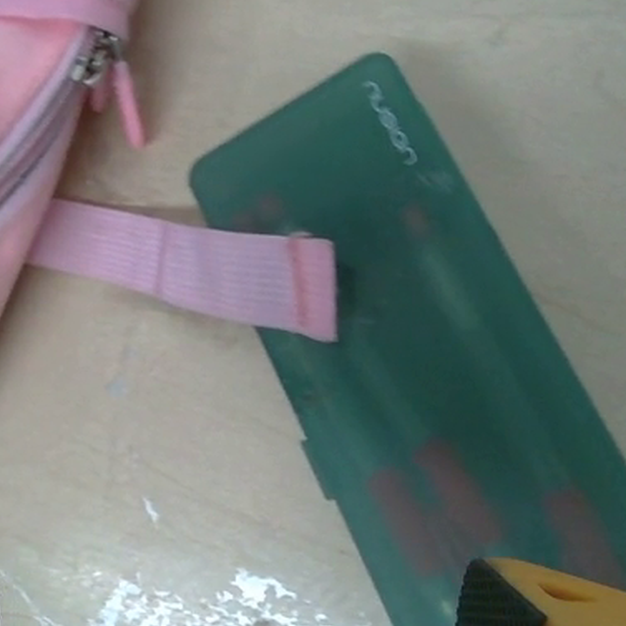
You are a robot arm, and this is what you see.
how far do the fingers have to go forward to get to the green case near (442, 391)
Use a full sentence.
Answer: To be level with the green case near (442, 391), the gripper must still advance 0.080 meters.
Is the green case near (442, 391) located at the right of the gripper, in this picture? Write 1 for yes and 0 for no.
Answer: 1
